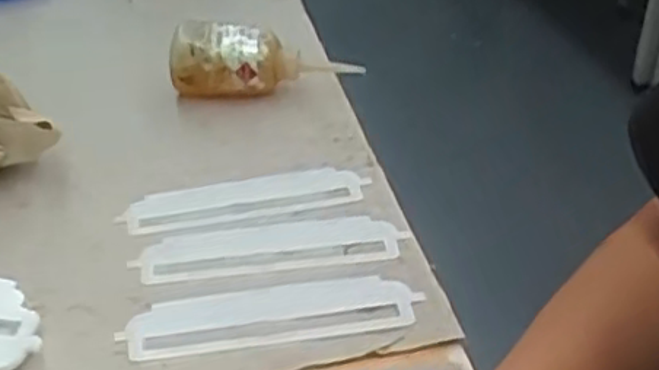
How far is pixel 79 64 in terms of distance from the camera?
1077mm

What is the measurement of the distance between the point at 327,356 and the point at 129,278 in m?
0.152

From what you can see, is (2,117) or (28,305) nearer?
(28,305)

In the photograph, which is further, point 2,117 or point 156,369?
point 2,117

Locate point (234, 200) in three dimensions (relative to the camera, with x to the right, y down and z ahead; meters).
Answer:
(-0.072, 0.011, 0.630)

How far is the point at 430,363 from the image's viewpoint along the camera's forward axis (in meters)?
0.496

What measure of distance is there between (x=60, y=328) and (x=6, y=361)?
0.135ft

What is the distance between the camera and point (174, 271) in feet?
1.857

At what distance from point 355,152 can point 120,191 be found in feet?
0.622

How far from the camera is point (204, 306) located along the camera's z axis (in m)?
0.538

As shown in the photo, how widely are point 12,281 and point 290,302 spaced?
7.53 inches

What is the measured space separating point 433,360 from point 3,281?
28.7 centimetres

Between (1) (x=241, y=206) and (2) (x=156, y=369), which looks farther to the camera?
(1) (x=241, y=206)

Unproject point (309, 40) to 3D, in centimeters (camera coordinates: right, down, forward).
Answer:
(-2.4, -16.9, 99.2)

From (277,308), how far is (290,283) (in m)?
0.025

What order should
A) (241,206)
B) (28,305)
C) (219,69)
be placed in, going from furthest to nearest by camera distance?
(219,69), (241,206), (28,305)

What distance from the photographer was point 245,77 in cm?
73.6

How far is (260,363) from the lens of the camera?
494 millimetres

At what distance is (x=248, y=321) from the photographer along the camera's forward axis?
52.3cm

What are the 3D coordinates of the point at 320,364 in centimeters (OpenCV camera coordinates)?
(-0.6, 10.5, 49.2)

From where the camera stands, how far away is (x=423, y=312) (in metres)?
0.521

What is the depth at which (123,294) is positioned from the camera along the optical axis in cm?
54.8

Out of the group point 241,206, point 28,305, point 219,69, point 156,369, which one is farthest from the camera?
point 219,69
